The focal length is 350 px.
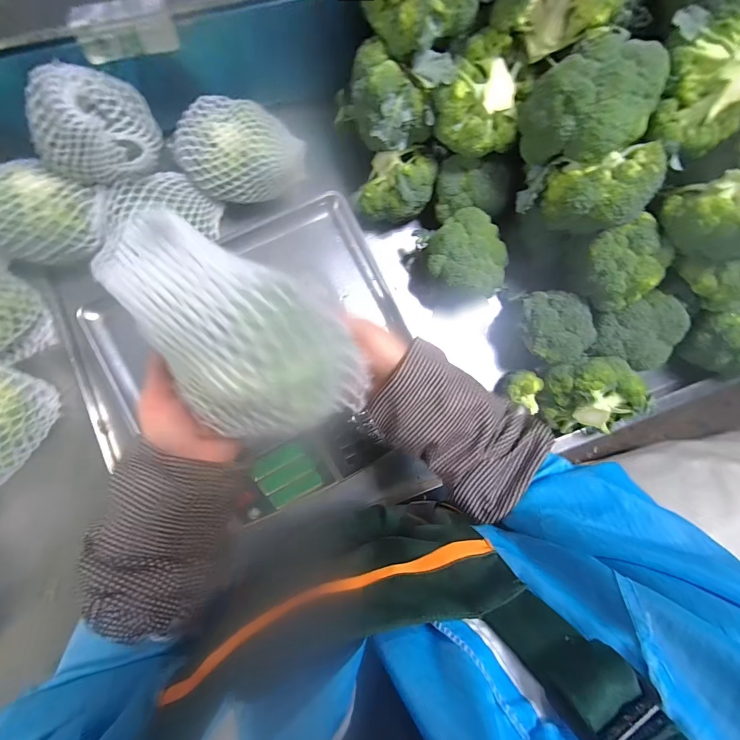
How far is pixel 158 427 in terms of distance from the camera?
279 millimetres

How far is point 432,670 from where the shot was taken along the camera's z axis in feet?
0.599

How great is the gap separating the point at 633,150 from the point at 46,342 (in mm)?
754

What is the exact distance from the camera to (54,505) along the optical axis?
24.00 inches

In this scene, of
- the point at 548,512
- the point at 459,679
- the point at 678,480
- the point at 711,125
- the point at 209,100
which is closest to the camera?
the point at 459,679

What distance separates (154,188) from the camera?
0.431 meters

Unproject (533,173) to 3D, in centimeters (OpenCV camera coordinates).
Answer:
(19.6, -23.5, 42.3)

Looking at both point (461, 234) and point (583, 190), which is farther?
point (461, 234)

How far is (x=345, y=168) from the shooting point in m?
0.584

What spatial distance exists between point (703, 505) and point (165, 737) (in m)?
1.330

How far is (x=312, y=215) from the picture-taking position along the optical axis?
43.7 cm

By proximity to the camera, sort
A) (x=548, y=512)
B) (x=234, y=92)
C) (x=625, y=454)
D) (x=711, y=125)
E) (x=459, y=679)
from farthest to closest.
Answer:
(x=625, y=454) → (x=234, y=92) → (x=711, y=125) → (x=548, y=512) → (x=459, y=679)

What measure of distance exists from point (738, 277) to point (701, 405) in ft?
4.046

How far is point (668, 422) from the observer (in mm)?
1435

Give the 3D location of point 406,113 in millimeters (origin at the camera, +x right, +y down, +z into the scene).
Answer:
(43, -306, 422)

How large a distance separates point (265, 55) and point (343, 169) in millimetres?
173

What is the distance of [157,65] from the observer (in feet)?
1.553

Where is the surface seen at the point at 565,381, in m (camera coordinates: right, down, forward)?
(0.273, 0.016, 0.494)

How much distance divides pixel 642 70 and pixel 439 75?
0.649ft

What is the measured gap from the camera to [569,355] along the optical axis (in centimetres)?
48.9

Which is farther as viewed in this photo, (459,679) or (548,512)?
(548,512)

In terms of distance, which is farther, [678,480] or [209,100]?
[678,480]

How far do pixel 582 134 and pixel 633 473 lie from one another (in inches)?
47.31
